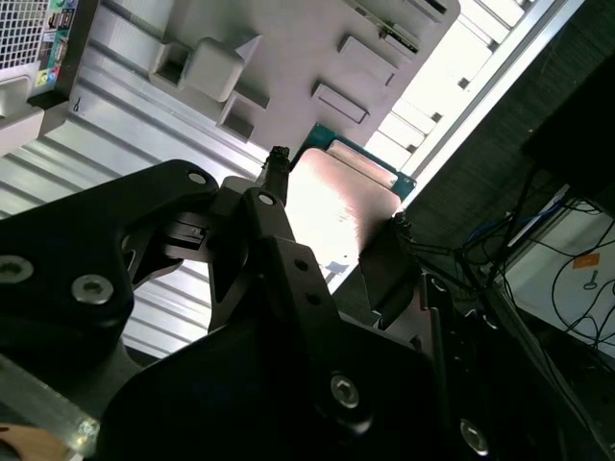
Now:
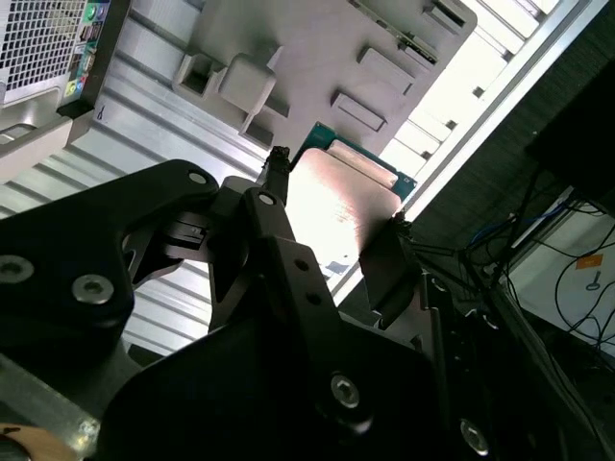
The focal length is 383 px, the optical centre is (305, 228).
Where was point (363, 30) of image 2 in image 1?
[343, 18]
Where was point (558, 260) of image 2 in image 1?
[555, 259]
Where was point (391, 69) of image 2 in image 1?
[372, 59]
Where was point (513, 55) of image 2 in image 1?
[498, 44]
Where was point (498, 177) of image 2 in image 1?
[494, 175]
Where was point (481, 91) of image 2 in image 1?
[467, 82]
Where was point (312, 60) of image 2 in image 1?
[292, 50]
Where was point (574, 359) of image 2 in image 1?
[571, 359]
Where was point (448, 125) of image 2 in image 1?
[433, 117]
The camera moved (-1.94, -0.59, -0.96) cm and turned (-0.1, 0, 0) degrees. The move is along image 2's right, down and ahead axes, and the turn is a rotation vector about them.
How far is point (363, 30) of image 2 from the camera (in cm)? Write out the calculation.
Match in image 1: (343, 18)
Lens distortion: small
Corrected for the turn = (343, 18) rotated by (0.1, 0, 0) degrees = (343, 17)
Shift in x = 343 - 363 = -20 px
Pixels from centre = 343 - 305 = 38 px
Depth = (focal length * move right - pixels from centre * move ahead) / shift = (383 * (-1.94) - 38 * (-0.96)) / (-20) = (-743.02 - (-36.48)) / (-20) = -706.54 / (-20) = 35.3 cm
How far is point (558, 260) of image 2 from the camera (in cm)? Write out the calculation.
Match in image 1: (555, 259)
Lens distortion: small
Corrected for the turn = (555, 259) rotated by (0.1, 0, 0) degrees = (555, 258)
Shift in x = 555 - 558 = -3 px, too small to triangulate
Estimated depth: about 135.6 cm
